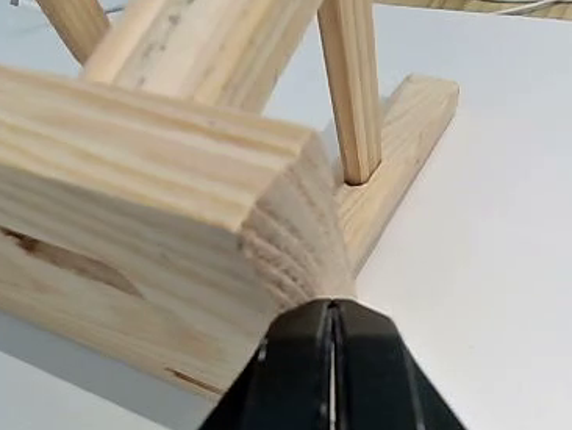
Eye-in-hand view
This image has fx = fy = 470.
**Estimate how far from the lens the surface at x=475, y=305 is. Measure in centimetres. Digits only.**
20.2

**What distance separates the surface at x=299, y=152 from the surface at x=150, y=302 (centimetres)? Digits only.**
6.2

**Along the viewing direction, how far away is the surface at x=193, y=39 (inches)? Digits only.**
4.7

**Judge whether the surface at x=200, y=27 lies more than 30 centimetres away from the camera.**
no

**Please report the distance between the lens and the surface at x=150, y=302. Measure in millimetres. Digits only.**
123

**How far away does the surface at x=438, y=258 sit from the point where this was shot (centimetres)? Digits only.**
22.5

